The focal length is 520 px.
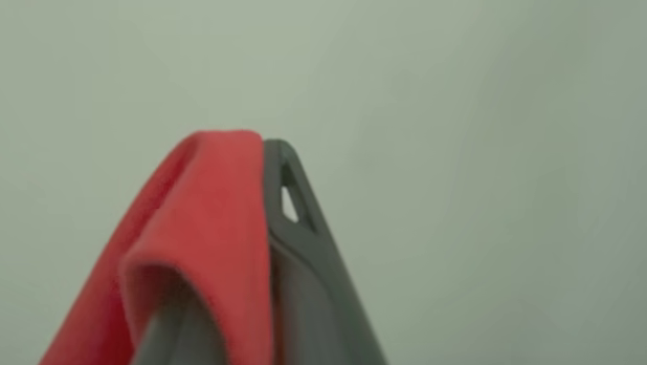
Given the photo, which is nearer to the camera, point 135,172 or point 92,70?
point 92,70

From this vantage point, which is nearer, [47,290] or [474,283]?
[47,290]

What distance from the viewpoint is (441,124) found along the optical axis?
54.7 centimetres

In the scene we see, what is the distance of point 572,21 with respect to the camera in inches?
21.34

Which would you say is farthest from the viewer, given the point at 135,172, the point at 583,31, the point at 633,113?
the point at 633,113

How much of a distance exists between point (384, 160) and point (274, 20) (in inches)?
7.44

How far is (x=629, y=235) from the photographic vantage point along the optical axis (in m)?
0.775

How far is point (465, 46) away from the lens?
515 mm

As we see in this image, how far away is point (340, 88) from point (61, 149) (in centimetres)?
27.0

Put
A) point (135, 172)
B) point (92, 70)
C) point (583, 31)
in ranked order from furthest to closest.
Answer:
point (583, 31) > point (135, 172) > point (92, 70)

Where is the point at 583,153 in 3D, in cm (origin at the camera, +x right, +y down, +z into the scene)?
(30.3, -3.7, 65.7)

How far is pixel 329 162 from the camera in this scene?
523 mm

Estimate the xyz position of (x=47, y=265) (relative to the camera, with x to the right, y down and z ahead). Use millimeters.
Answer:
(-273, 85, 493)

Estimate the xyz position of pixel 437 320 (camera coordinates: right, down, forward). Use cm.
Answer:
(13.8, 16.8, 69.9)

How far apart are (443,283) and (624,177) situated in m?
0.275

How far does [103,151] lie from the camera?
46.6 centimetres

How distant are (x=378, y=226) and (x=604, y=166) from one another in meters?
0.304

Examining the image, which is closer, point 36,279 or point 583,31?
point 36,279

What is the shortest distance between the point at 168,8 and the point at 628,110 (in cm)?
52.3

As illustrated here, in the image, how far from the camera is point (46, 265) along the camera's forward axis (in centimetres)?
49.3

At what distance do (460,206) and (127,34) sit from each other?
0.409 meters

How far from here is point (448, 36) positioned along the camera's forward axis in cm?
50.5

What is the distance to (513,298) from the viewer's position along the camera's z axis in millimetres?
728
